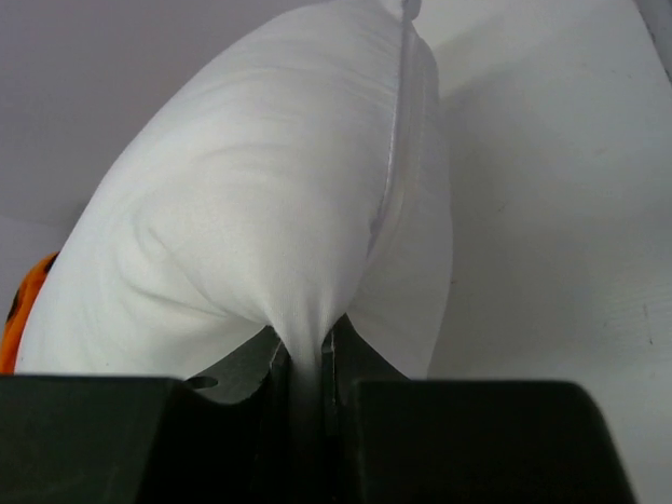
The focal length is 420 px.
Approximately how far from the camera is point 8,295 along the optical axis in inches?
35.40

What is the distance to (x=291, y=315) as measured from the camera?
0.352 feet

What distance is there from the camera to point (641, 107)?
11.40 inches

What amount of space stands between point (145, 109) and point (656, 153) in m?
0.70

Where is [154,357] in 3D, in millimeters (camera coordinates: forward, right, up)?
(149, -65, -38)

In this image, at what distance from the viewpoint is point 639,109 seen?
29.0cm

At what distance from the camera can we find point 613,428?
25.7cm

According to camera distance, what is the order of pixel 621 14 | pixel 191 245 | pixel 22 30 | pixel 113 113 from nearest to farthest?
pixel 191 245 < pixel 621 14 < pixel 22 30 < pixel 113 113

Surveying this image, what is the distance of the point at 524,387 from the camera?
0.114 ft

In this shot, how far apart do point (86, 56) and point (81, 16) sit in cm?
6.9

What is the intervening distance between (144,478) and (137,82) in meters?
0.74

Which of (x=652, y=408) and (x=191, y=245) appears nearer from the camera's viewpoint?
(x=191, y=245)

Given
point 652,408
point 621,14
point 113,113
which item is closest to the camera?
point 652,408

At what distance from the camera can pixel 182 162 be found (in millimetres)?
162

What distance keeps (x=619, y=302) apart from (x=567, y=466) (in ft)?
0.96

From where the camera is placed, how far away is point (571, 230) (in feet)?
0.98

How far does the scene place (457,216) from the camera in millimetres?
357

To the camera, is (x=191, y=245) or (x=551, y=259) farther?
(x=551, y=259)

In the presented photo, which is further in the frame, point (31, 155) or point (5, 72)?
point (31, 155)

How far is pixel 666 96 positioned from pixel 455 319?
209 millimetres

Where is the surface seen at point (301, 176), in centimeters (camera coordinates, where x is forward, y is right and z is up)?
(13.7, -1.1, 2.5)

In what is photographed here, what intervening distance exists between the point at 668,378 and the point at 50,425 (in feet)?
1.03

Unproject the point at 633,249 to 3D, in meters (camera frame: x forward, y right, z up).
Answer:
(0.272, 0.194, 0.001)
